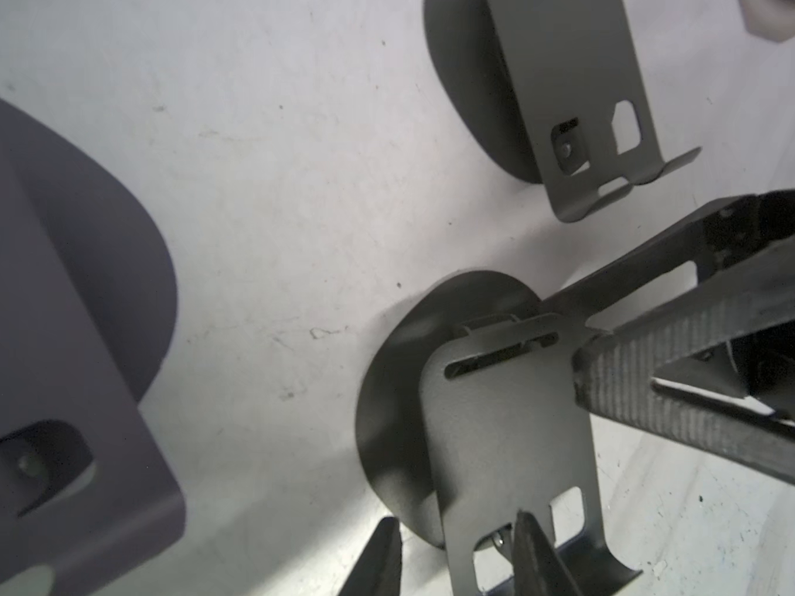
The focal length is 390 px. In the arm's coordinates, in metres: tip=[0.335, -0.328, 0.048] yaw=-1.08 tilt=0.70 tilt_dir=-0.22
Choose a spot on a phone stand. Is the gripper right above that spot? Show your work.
Phone stand: at (504, 430)
Going straight down, the gripper lands at: (442, 531)
Gap right in the image ≈ 0.025 m
Gap up in the image ≈ 0.019 m
Image right, in the arm's axes = (cos(yaw), sin(yaw)) = (cos(-1.08), sin(-1.08)) = (0.471, -0.882)
Image up, in the arm's axes = (-sin(yaw), cos(yaw)) = (0.882, 0.471)
Move = gap right × image right + gap up × image up = 0.025 × (0.471, -0.882) + 0.019 × (0.882, 0.471) = (0.029, -0.013) m
New position = tip + move = (0.335, -0.328) + (0.029, -0.013) = (0.364, -0.341) m
Length of the move = √(0.029² + (-0.013)²) = 0.032 m
Lined up (within 0.02 m)? 0.032 ≥ 0.02, so no
